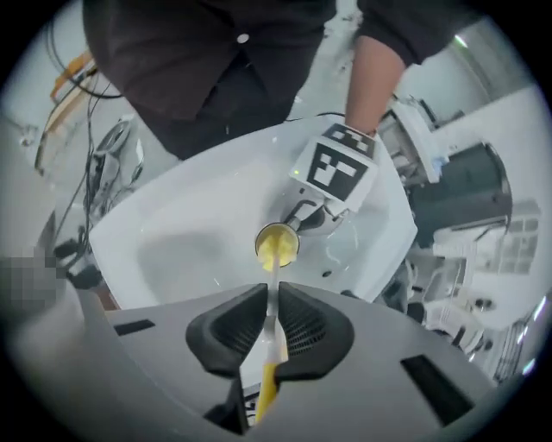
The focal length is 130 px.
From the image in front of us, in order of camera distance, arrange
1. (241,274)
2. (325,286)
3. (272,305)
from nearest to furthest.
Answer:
(272,305), (325,286), (241,274)

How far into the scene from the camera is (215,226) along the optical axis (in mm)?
223

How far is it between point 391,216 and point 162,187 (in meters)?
0.466

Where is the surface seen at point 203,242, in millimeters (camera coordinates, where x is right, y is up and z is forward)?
(-134, -43, 223)

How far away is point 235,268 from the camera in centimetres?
25.8

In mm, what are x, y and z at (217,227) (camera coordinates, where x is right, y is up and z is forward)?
(-104, -16, 226)

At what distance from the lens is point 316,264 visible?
0.843 feet

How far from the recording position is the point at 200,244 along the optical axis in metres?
0.222

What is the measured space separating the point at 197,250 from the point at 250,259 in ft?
0.358

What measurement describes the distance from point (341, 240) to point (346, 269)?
0.093 meters

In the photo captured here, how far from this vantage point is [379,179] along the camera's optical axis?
270mm

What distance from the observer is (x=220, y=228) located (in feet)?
0.754

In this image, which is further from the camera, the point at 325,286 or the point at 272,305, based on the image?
the point at 325,286

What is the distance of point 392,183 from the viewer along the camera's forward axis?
0.271 m

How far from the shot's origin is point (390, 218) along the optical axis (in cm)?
25.7

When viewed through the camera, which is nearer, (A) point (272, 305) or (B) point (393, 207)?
(A) point (272, 305)

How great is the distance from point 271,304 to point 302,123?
0.278 metres
